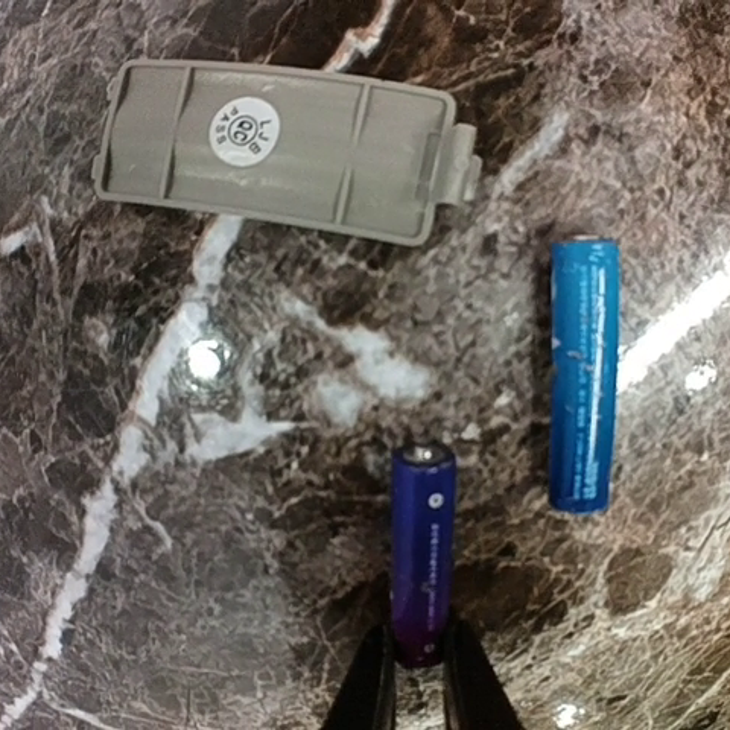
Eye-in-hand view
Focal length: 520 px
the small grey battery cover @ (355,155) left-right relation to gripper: Left
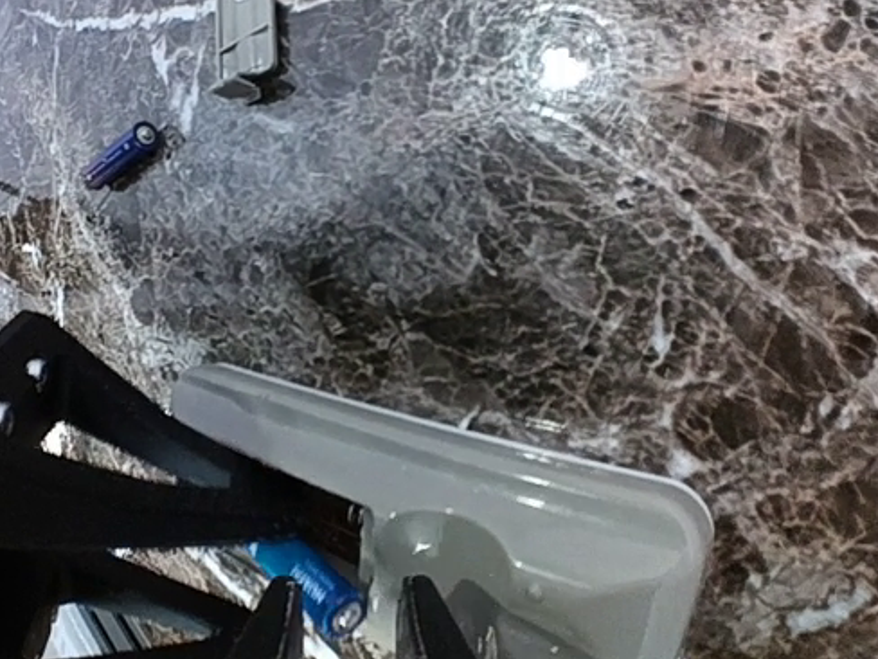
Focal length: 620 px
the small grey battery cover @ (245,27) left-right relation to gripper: Left
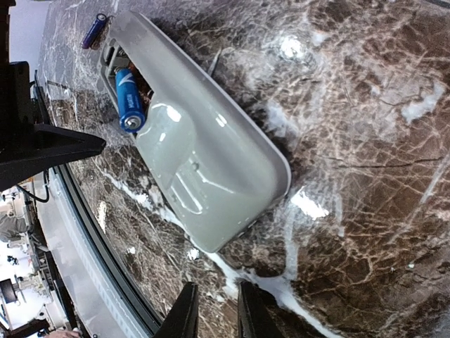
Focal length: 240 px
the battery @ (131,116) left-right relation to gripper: Left
